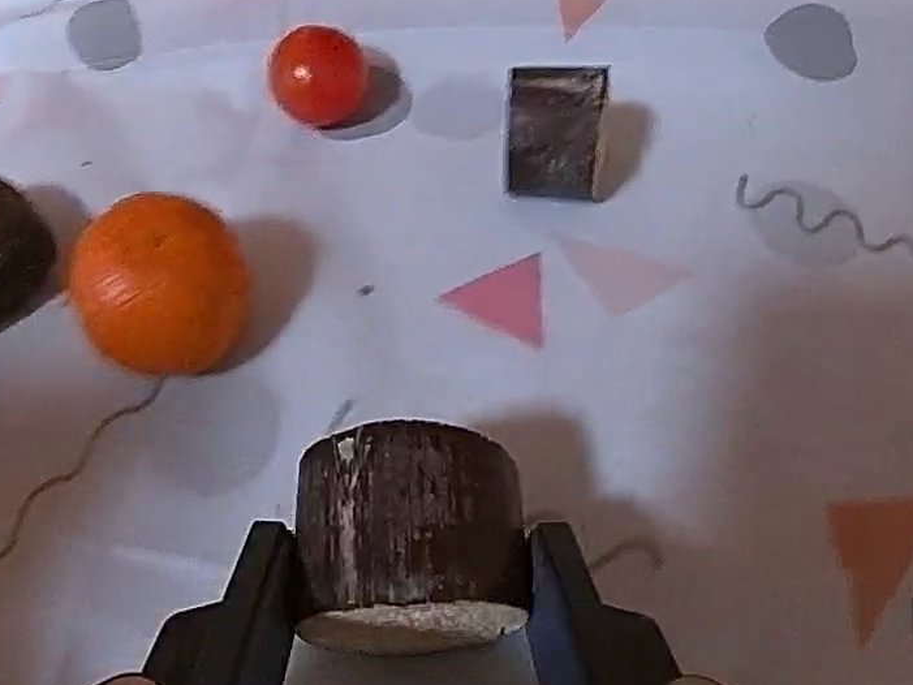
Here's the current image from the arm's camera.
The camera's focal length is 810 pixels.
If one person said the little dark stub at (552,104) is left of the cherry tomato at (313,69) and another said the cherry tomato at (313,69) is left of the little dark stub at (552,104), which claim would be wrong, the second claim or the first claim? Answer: The first claim
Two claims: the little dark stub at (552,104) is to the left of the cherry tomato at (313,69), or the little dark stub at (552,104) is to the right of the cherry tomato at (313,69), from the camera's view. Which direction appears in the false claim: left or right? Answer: Left
